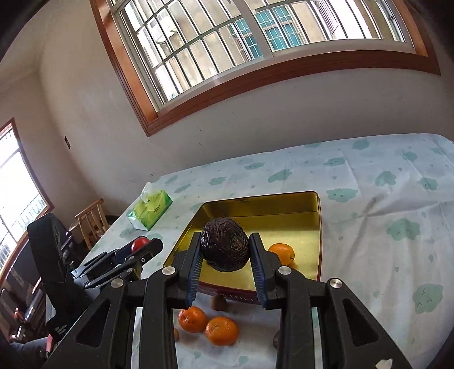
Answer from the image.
Suppose the picture is shown in a mirror. Does the green tissue pack @ (152, 204) then appear on the left?
1. yes
2. no
Answer: 2
In Hebrew reading order, which of the orange @ (221, 331) or the green tissue pack @ (152, 204) would be read first?
1. the orange
2. the green tissue pack
Answer: 1
Which would use up more space in a suitcase: the green tissue pack @ (152, 204) or the dark wrinkled avocado @ (224, 249)?
1. the dark wrinkled avocado
2. the green tissue pack
Answer: 2
Would the orange @ (221, 331) need a longer hook than the green tissue pack @ (152, 204) to pull it in to the camera?
1. no
2. yes
Answer: 1
If a slot were cut just big enough for the green tissue pack @ (152, 204) to pass through lying flat, could the dark wrinkled avocado @ (224, 249) also pass through it?
1. yes
2. no
Answer: 1
